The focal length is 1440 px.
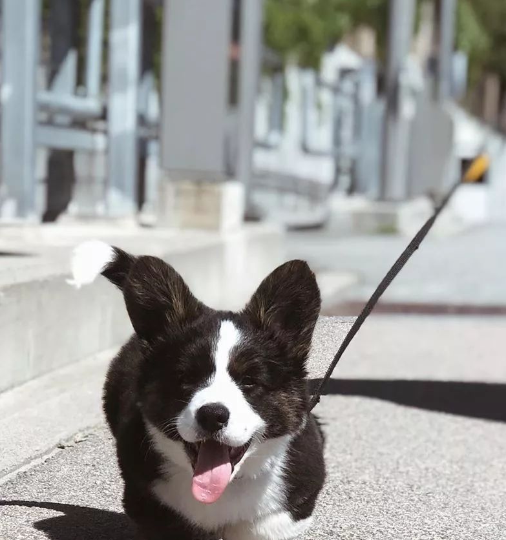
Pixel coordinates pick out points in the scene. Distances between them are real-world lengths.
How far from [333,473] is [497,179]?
51.6 m

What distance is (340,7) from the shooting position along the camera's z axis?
36.3 metres

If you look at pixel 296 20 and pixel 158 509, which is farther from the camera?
pixel 296 20

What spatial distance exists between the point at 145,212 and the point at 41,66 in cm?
164

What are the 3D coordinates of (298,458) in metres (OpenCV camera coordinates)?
(0.11, 0.47, 3.62)

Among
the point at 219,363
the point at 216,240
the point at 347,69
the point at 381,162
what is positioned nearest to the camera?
the point at 219,363

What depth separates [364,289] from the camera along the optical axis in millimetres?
12048

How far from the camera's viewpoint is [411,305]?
1145 centimetres

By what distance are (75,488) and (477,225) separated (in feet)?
74.0

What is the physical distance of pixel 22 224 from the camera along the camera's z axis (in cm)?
889

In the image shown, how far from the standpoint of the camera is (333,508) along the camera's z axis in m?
4.56

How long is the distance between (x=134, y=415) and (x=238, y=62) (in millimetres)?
7717

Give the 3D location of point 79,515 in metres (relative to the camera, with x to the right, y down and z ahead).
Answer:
(-0.52, 0.74, 4.34)

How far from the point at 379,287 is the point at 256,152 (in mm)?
17343

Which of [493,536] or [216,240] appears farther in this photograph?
[216,240]

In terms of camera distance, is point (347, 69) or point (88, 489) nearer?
point (88, 489)

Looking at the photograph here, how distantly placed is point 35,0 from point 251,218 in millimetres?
3747

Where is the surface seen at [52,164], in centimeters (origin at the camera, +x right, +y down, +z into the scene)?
(-160, -84, 1140)

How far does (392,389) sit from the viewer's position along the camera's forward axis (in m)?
7.26

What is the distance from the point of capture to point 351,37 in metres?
39.0

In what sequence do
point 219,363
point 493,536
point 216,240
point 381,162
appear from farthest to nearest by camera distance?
1. point 381,162
2. point 216,240
3. point 493,536
4. point 219,363

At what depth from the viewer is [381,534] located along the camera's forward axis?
14.0 ft

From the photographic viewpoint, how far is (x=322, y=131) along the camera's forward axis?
25.9 meters
